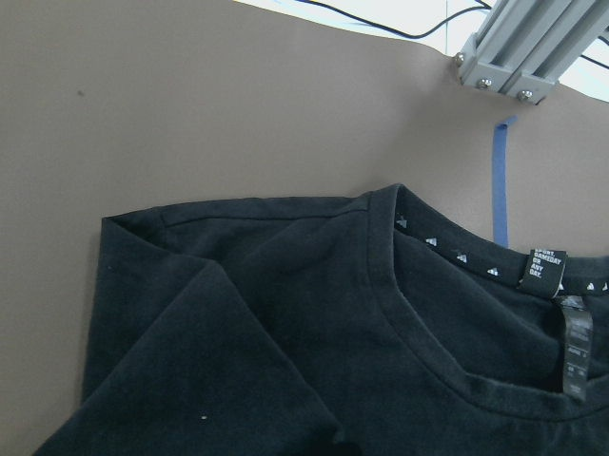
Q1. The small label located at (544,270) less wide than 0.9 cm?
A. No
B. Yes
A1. A

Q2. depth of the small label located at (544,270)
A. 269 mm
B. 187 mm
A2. A

